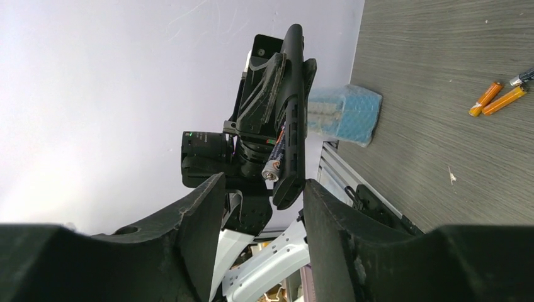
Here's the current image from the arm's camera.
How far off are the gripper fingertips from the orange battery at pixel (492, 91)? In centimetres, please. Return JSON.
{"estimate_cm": 29.9}
